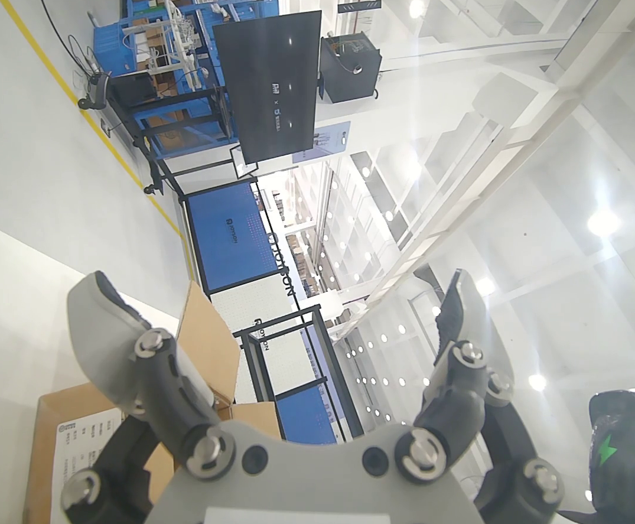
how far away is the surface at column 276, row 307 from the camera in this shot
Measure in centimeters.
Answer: The range from the camera to the surface at column 276, row 307 is 335.5 centimeters.
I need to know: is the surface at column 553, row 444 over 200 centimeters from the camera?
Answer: Yes.
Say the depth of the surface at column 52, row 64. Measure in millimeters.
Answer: The distance from the camera to the surface at column 52, row 64 is 1542 millimeters.
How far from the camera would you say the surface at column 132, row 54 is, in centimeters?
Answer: The estimated depth of the surface at column 132, row 54 from the camera is 227.0 centimeters.
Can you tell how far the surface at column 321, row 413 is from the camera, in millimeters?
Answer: The camera sees the surface at column 321, row 413 at a depth of 2962 millimeters.
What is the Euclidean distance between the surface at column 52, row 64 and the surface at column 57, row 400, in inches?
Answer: In the real scene, the surface at column 52, row 64 and the surface at column 57, row 400 are separated by 89.5 inches, point to point.
